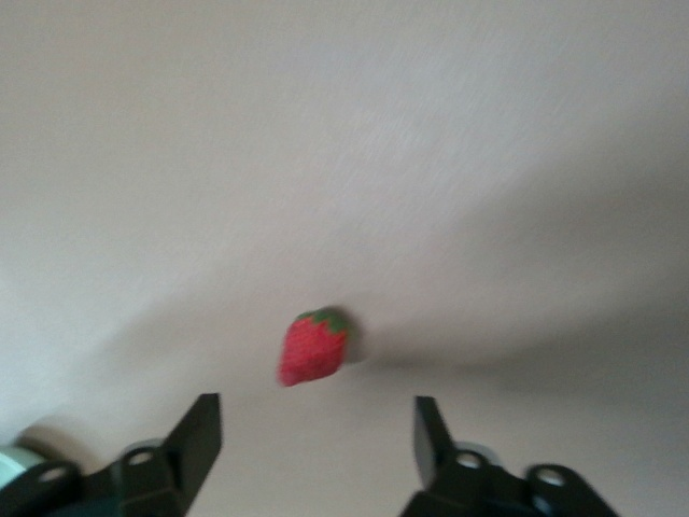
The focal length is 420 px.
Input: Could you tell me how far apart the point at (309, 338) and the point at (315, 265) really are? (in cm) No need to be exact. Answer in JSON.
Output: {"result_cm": 4}
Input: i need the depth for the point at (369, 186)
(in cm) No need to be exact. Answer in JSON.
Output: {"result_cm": 19}
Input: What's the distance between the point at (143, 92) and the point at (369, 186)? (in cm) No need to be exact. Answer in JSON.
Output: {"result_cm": 15}
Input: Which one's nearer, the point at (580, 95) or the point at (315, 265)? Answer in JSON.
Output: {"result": "point at (580, 95)"}
